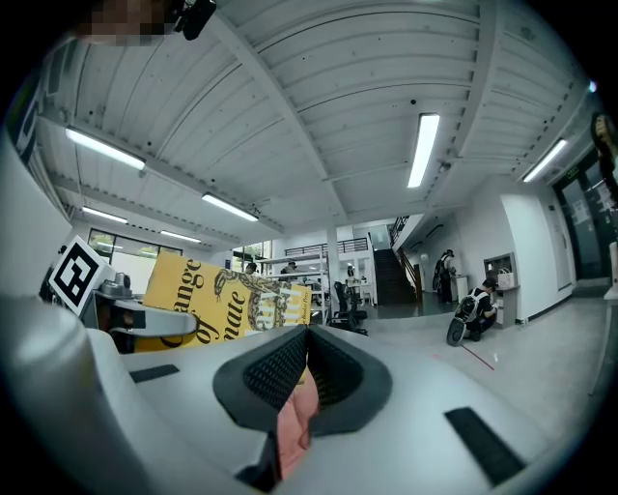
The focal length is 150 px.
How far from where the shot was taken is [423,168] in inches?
54.88

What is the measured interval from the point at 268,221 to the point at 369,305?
406.1 centimetres

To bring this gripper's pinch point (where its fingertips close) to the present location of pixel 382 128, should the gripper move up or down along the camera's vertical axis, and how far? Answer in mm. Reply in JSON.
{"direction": "up", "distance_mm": 1518}

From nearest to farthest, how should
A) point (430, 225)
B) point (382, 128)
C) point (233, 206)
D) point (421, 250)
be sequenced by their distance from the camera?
point (382, 128) < point (233, 206) < point (430, 225) < point (421, 250)

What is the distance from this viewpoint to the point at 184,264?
0.551 feet

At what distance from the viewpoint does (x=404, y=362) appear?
0.049 meters

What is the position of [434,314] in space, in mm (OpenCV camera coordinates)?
(2780, 1404, 2503)

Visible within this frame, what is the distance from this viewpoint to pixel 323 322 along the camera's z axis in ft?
8.971

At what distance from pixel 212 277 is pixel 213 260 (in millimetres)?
5990

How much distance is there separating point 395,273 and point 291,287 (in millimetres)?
5659

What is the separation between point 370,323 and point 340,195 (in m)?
2.824

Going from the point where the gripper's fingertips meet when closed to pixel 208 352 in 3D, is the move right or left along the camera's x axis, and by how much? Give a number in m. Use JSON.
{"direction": "left", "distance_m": 0.042}

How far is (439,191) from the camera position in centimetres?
212.9

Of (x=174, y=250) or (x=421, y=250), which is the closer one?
(x=174, y=250)

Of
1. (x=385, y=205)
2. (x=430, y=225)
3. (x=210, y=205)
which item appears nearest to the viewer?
(x=210, y=205)

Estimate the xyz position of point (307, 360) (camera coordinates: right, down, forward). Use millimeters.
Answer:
(-1, 83, 97)

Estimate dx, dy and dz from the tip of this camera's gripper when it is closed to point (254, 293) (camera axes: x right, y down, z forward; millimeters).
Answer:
(-76, 10, 102)

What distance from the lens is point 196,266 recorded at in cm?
17.6

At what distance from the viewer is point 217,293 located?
0.597 ft

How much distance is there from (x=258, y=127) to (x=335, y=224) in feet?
8.681

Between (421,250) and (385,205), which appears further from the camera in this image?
(421,250)

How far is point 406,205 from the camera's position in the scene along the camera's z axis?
2.935 m

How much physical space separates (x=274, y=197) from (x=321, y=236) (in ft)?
8.907

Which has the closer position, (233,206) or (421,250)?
(233,206)

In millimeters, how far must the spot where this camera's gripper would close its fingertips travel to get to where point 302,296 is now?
140

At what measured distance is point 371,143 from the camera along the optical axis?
61.04 inches

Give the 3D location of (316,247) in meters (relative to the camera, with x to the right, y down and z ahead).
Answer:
(0.234, -0.119, 4.814)
